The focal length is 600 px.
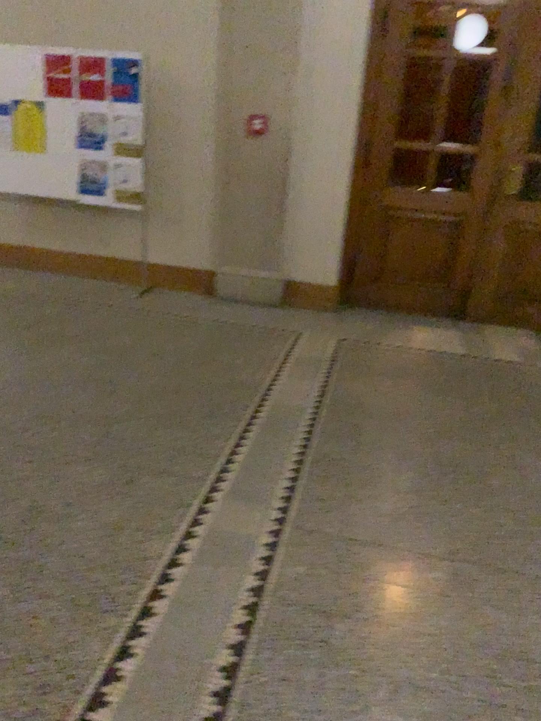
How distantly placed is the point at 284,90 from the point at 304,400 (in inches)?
108

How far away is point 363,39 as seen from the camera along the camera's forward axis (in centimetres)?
461

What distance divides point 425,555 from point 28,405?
6.80 feet

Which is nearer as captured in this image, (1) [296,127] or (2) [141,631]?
(2) [141,631]

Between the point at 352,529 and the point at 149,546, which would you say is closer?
the point at 149,546

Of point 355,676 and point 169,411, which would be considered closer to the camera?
point 355,676

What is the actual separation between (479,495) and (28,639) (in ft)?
6.19

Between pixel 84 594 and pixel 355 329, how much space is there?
3.39 metres

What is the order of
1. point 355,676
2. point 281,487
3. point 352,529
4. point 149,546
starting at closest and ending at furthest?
point 355,676 → point 149,546 → point 352,529 → point 281,487

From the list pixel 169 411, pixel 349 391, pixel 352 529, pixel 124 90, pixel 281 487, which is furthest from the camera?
pixel 124 90

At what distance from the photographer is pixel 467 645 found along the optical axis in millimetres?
1833

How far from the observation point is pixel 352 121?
15.9 feet

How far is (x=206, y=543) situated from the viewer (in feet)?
7.17

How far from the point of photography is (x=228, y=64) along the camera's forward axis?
4766mm

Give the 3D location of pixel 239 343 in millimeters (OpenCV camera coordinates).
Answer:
(-216, -65, 4305)

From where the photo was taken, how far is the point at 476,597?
6.68 ft

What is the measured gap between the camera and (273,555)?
2158mm

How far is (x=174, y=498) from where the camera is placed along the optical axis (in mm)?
2443

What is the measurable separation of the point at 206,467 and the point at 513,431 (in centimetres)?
176

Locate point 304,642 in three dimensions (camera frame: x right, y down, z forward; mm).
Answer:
(105, 870, 1791)

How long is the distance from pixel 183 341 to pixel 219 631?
2.66m

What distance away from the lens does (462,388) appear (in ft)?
12.6

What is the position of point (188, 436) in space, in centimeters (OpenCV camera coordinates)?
(-40, 41, 294)
